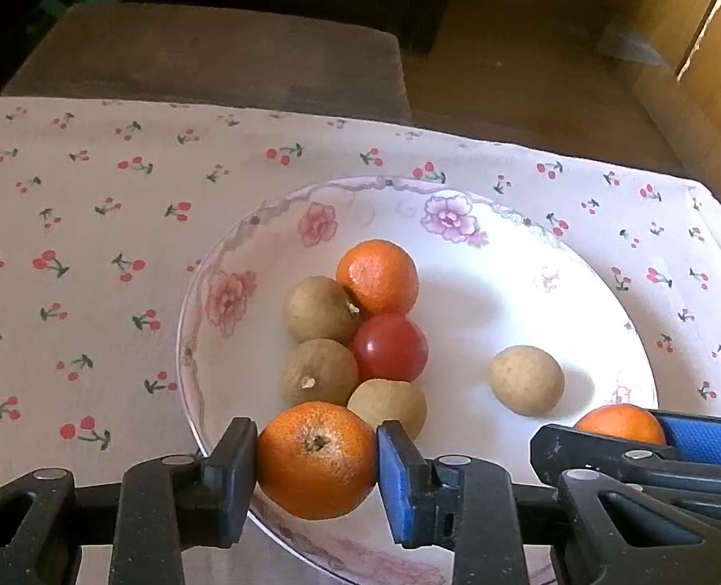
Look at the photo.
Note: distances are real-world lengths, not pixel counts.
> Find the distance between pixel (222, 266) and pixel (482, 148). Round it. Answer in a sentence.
Measured point to point, pixel (222, 266) and pixel (482, 148) are 20 cm apart.
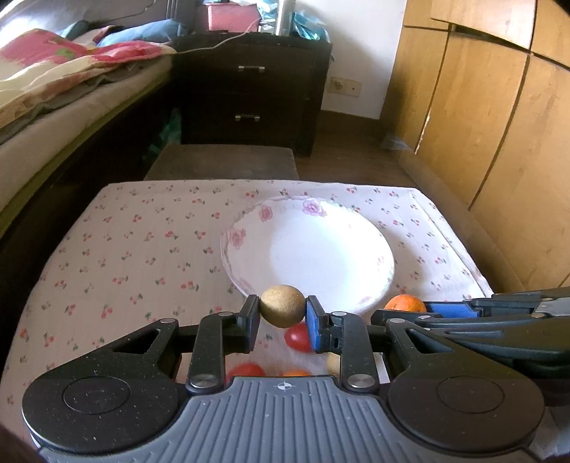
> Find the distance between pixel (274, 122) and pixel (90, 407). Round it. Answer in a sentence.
Measured point to point, pixel (274, 122) and pixel (90, 407) are 105 cm apart.
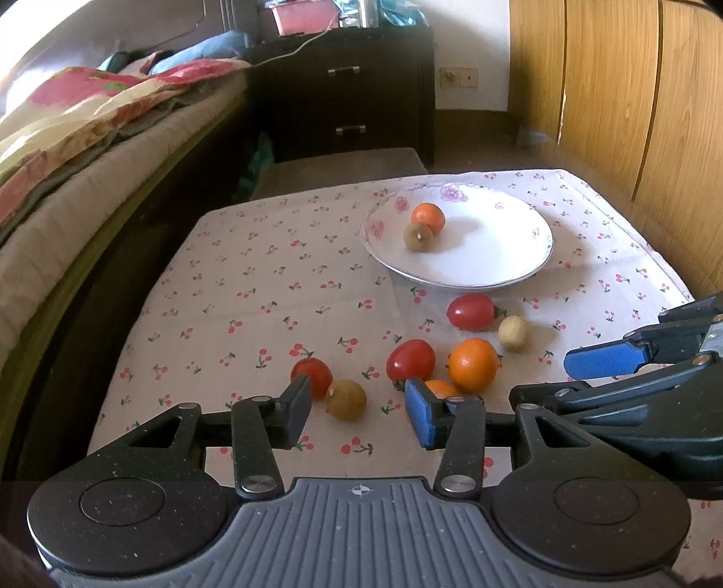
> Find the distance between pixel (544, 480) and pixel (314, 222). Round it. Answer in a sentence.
Measured point to point, pixel (544, 480) and pixel (314, 222) are 38 cm apart.
